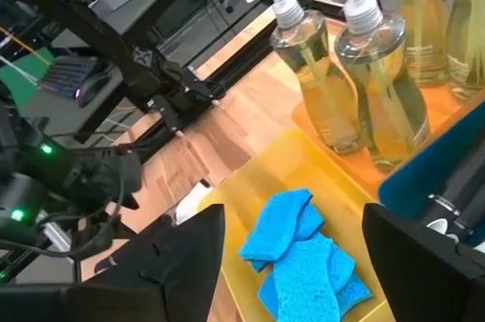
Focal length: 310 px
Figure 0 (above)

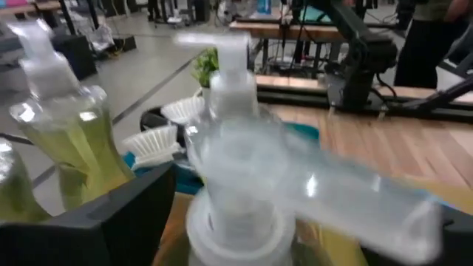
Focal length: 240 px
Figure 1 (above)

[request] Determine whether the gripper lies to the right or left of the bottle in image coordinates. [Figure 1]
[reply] Right.
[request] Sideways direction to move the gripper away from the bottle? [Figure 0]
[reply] Left.
